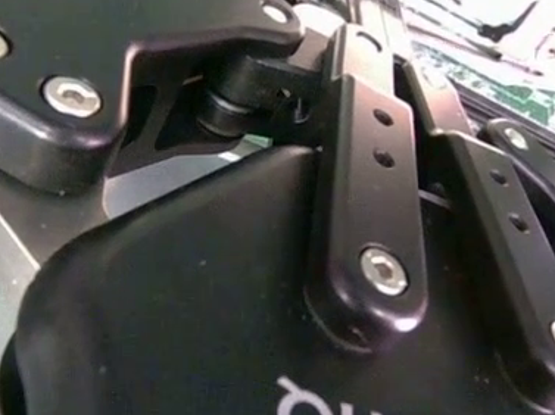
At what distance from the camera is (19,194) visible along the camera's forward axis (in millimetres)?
72

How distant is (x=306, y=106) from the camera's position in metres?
0.11

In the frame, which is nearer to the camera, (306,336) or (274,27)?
(306,336)

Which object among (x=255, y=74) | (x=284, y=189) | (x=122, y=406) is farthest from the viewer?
(x=255, y=74)

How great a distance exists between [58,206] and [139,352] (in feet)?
0.09

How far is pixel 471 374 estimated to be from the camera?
0.07 m

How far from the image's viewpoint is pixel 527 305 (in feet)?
0.23

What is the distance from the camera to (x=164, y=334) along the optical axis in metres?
0.06

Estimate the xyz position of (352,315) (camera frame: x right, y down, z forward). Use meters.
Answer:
(0.008, 0.011, 0.062)

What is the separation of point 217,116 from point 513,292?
59 mm

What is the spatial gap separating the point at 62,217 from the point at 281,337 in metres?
0.03

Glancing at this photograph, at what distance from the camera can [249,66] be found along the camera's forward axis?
101mm

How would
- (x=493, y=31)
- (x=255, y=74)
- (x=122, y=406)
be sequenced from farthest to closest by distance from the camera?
(x=493, y=31), (x=255, y=74), (x=122, y=406)

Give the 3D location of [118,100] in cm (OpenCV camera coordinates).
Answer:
(-2.0, -1.4, 7.5)

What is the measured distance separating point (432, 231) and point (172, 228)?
0.127 feet

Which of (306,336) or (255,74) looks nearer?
(306,336)

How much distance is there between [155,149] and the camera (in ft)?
0.35

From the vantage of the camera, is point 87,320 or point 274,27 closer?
point 87,320

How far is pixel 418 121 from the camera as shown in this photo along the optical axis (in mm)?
105

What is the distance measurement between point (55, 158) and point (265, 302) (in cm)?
3.0

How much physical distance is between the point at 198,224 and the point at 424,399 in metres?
0.03

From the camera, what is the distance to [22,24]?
0.08 m

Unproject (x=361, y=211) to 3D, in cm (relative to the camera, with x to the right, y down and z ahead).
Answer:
(1.0, 0.0, 7.2)
